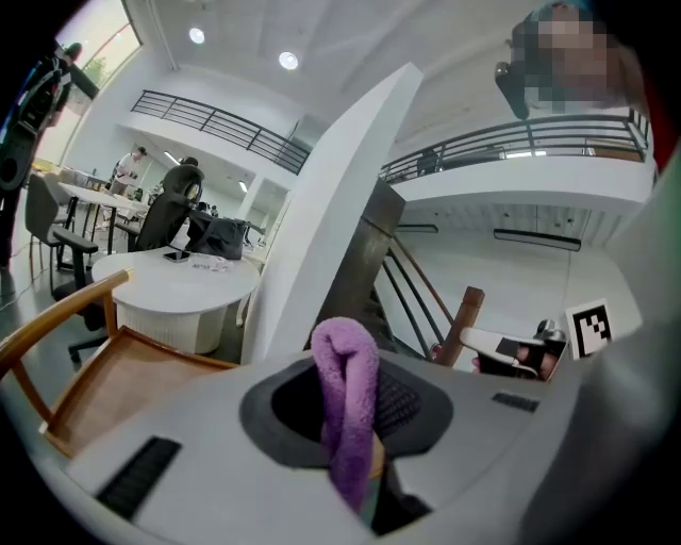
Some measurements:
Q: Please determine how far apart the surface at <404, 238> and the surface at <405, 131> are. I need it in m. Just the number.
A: 3.31
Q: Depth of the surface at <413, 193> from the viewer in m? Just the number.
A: 2.06
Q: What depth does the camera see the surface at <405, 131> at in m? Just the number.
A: 3.52
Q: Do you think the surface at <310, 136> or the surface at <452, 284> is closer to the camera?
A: surface at <452, 284>
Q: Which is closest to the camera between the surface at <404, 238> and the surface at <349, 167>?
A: surface at <349, 167>
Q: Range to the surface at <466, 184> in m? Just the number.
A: 1.39
